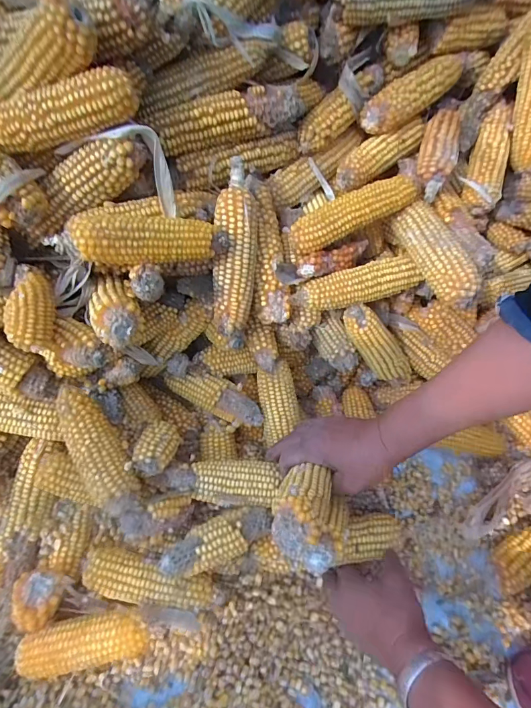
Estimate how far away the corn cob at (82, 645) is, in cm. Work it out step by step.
Edges: (13, 660), (148, 628)
Physical size: about 14.3 cm
Size in pixels = sqrt((148 - 13)^2 + (660 - 628)^2) = 139 px
Focal length: about 380 px
Distance = focal length * physical size / size in pixels = 380 * 14.3 / 139 = 39.1 cm
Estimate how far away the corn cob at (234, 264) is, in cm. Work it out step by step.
Edges: (237, 156), (233, 348)
Physical size: about 22.4 cm
Size in pixels = sqrt((237 - 233)^2 + (348 - 156)^2) = 192 px
Distance = focal length * physical size / size in pixels = 380 * 22.4 / 192 = 44.3 cm
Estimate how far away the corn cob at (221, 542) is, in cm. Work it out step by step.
Edges: (161, 571), (270, 515)
Physical size: about 13.1 cm
Size in pixels = sqrt((270 - 161)^2 + (571 - 515)^2) = 123 px
Distance = focal length * physical size / size in pixels = 380 * 13.1 / 123 = 40.5 cm
